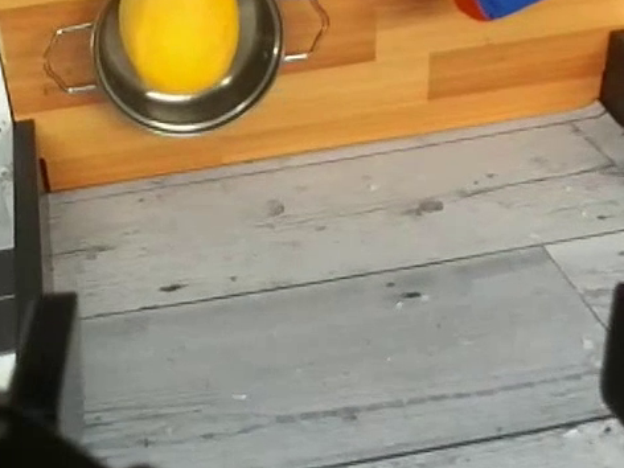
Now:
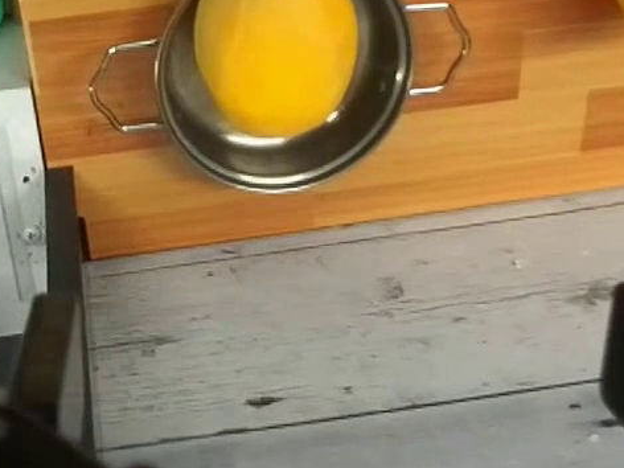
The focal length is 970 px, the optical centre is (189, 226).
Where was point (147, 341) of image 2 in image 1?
[90, 249]
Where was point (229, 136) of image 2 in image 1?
[150, 94]
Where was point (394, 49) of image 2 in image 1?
[272, 26]
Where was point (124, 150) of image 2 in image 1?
[72, 106]
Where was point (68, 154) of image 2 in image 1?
[29, 109]
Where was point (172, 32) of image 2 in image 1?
[104, 16]
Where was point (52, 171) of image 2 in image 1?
[18, 123]
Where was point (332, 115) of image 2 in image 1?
[227, 78]
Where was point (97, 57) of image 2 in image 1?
[48, 36]
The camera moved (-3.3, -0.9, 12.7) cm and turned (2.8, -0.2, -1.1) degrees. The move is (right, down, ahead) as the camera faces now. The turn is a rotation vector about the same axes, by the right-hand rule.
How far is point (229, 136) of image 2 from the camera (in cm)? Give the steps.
In image 1: (150, 94)
Lens distortion: small
With the camera's turn undone = (150, 94) rotated by (-2.8, 0.2, 1.1) degrees = (156, 141)
Shift in x = 156 - 229 = -73 px
Pixels from centre = 156 - 189 = -33 px
Depth = (focal length * move right - pixels from centre * move ahead) / shift = (970 * (-3.3) - (-33) * 12.7) / (-73) = (-3201 - (-419.1)) / (-73) = -2781.9 / (-73) = 38.1 cm
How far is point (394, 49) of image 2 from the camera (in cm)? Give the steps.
In image 1: (272, 26)
Lens distortion: small
With the camera's turn undone = (272, 26) rotated by (-2.8, 0.2, 1.1) degrees = (278, 77)
Shift in x = 278 - 394 = -116 px
Pixels from centre = 278 - 189 = 89 px
Depth = (focal length * move right - pixels from centre * move ahead) / shift = (970 * (-3.3) - 89 * 12.7) / (-116) = (-3201 - 1130.3) / (-116) = -4331.3 / (-116) = 37.3 cm
